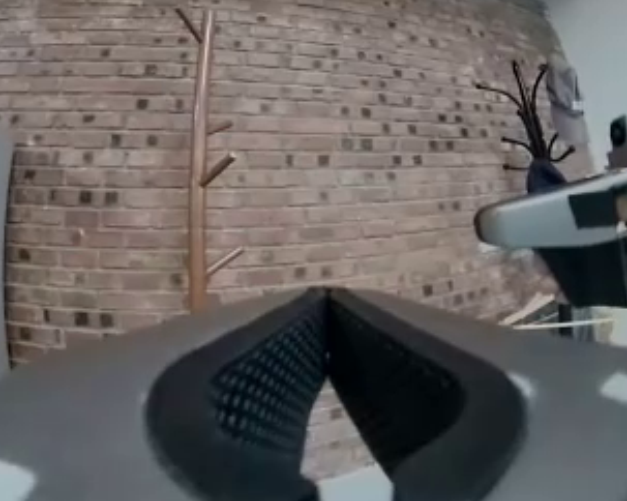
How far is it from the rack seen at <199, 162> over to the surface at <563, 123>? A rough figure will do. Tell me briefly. About 102 cm.
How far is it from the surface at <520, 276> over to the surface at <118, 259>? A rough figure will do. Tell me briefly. About 146 cm.
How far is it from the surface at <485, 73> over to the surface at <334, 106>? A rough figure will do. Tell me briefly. About 81 cm.
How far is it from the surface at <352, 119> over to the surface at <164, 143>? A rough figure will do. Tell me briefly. About 62 cm.
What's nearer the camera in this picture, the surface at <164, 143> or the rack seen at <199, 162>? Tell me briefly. I'd say the rack seen at <199, 162>.
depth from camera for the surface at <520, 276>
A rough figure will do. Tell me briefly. Looks like 121 cm.
